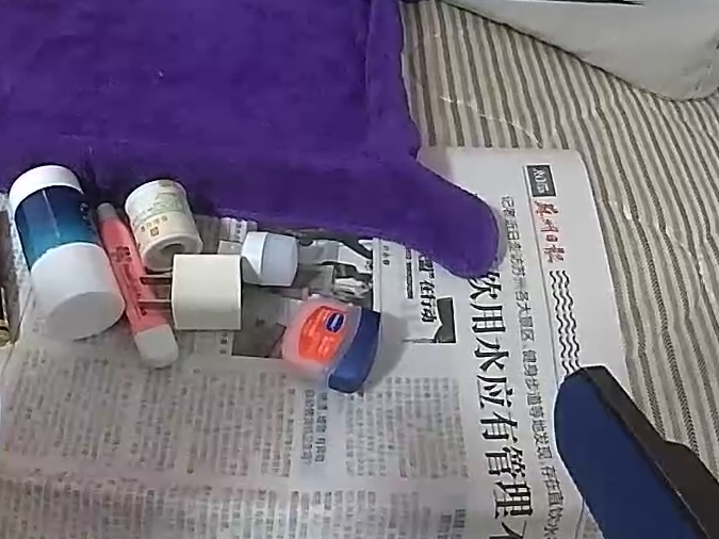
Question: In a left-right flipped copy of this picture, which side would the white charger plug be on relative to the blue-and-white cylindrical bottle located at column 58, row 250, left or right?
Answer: Left.

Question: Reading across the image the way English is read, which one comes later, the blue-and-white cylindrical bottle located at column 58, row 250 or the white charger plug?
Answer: The white charger plug.

